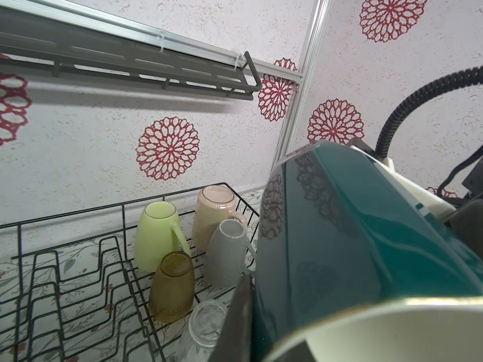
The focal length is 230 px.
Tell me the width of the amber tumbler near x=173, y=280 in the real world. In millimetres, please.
approximately 65 millimetres
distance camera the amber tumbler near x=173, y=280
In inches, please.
approximately 13.6 inches
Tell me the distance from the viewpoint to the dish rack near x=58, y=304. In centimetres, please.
approximately 36.9 centimetres
